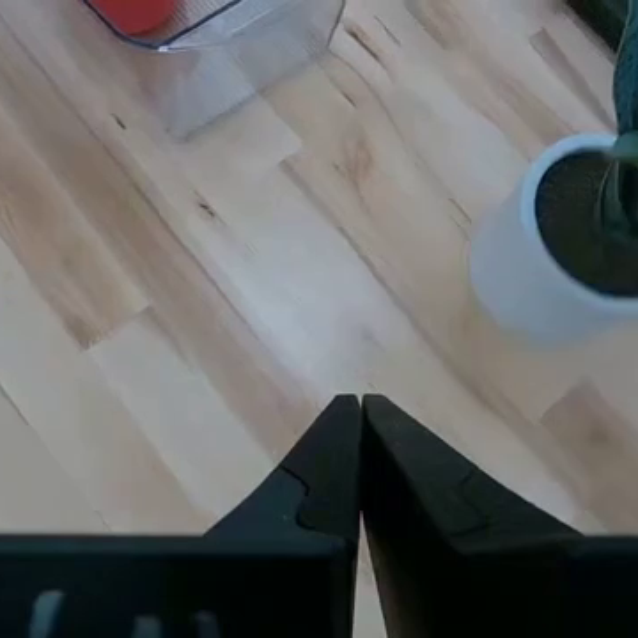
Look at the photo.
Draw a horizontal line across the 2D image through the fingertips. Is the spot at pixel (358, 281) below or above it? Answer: Above.
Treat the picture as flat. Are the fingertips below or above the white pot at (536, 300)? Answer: Below.
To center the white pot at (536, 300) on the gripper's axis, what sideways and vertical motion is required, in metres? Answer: 0.105 metres to the right, 0.037 metres down.
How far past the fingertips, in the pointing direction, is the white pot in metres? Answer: Approximately 0.184 metres.
